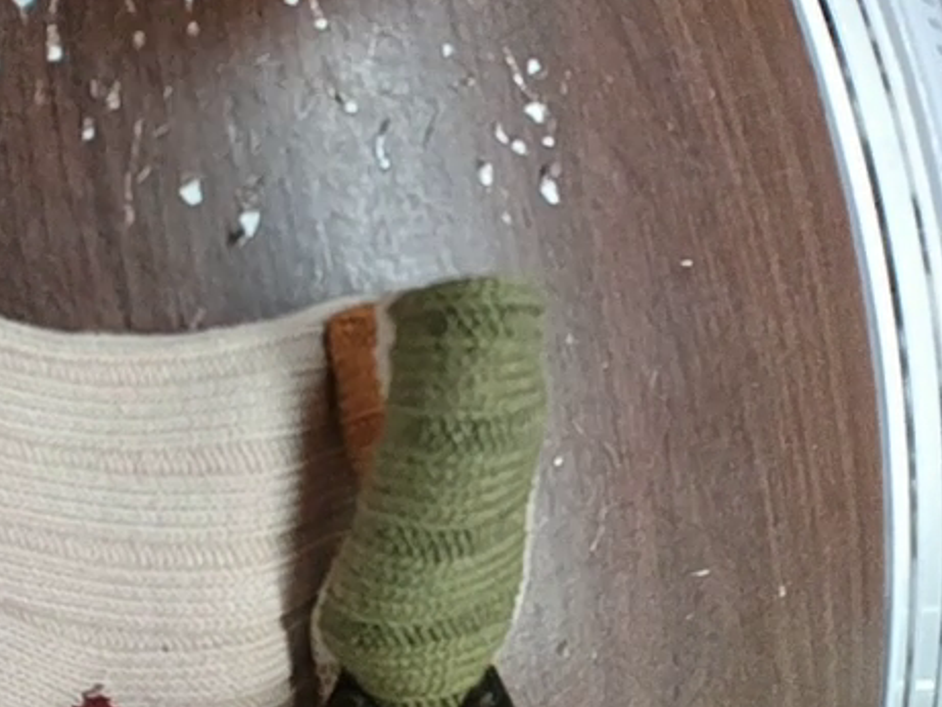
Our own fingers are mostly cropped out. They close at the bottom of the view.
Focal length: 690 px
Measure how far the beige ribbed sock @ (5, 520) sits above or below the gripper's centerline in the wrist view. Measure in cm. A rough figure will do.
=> To bring the jaws onto the beige ribbed sock @ (5, 520) vertically in the wrist view, the gripper should travel 3 centimetres up.
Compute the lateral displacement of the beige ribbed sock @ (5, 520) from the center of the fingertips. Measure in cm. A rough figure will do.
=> The left/right displacement of the beige ribbed sock @ (5, 520) relative to the tool tip is 5 centimetres to the left.
